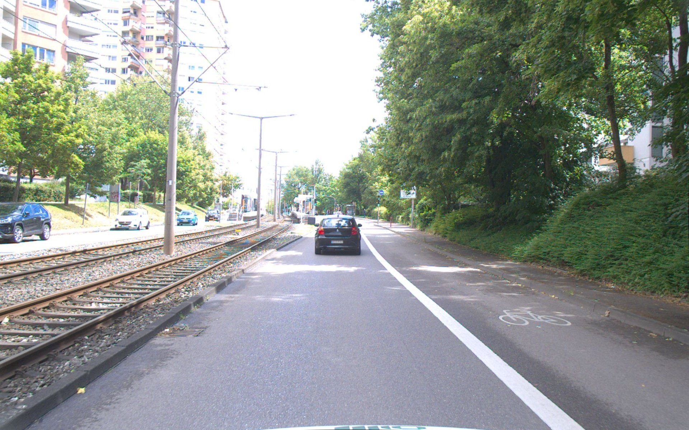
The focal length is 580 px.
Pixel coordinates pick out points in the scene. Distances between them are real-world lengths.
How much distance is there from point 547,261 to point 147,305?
11.3 m

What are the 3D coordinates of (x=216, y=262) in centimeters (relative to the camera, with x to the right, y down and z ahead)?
(-424, 154, 1844)

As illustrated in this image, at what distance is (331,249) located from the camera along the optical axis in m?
20.5

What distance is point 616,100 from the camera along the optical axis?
16.5 meters

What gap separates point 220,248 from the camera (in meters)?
24.1

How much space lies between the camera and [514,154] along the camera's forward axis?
2470cm

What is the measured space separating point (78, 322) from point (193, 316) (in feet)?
5.35

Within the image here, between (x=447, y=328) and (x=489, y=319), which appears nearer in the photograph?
(x=447, y=328)

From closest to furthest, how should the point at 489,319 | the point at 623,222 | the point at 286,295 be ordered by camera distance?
the point at 489,319 → the point at 286,295 → the point at 623,222

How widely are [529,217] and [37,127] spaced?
29.4 metres

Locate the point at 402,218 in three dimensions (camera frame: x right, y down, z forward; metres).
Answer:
(6.58, 0.78, 73.46)

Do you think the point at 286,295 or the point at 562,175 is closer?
the point at 286,295

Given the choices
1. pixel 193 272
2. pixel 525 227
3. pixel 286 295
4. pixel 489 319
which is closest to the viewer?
pixel 489 319

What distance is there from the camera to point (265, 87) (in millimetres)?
21013

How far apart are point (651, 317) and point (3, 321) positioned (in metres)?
9.01

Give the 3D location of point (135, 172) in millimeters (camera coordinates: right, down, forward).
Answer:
(-27817, -4828, 74972)

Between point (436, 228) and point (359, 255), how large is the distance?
659 inches

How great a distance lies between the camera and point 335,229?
20366 mm

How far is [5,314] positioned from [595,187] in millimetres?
14163

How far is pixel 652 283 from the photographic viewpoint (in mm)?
10979

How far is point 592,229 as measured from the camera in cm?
1427

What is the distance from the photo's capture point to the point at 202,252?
21184 millimetres

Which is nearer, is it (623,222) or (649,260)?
(649,260)
